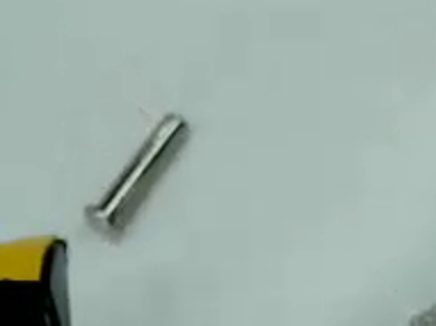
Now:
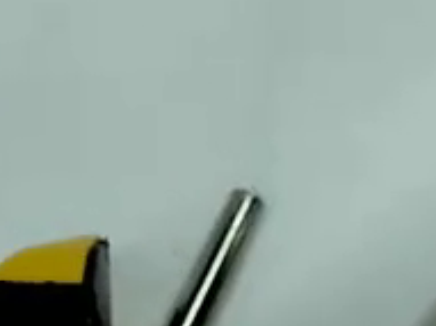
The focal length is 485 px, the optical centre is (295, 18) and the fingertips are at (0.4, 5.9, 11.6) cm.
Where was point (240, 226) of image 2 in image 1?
[169, 139]
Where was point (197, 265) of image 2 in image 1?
[132, 159]
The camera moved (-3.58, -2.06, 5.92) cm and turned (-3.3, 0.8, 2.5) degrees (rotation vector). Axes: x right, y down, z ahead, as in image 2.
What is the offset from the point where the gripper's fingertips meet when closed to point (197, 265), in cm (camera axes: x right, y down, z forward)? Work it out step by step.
Match in image 1: (132, 159)
Lens distortion: too large to triangulate
Depth by eye ≈ 12.2 cm
Right of the camera ≈ -2.8 cm
Down from the camera ≈ 7.0 cm
From the fingertips = (right, down, depth) − fingertips = (-2.8, 7.0, 12.2) − (0.4, 5.9, 11.6) = (-3.2, 1.1, 0.6) cm
Between the fingers? maybe
